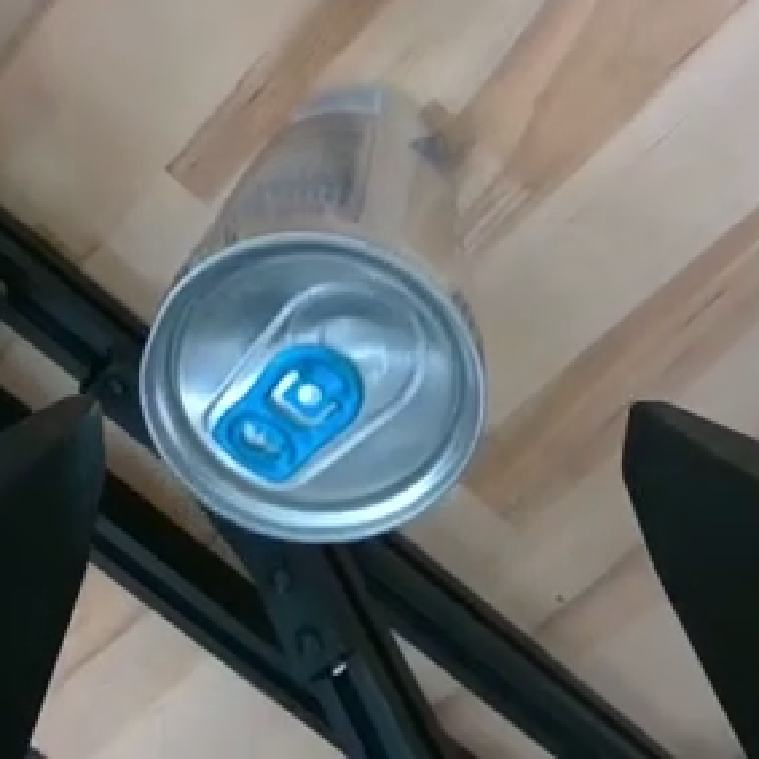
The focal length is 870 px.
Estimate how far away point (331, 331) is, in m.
0.127
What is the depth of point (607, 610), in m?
0.302
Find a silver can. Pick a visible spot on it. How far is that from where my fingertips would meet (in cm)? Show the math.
Where the fingertips would meet: at (367, 436), depth ≈ 11.0 cm
Silver can: at (312, 360), depth ≈ 12.8 cm
Forward = object depth − fingertip depth = 12.8 − 11.0 = 1.8 cm
Right of the fingertips ≈ -0.6 cm
Down from the fingertips ≈ -0.8 cm
Distance = √(forward² + right² + down²) = √(1.8² + (-0.6)² + (-0.8)²) = 2.1 cm
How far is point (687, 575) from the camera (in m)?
0.090
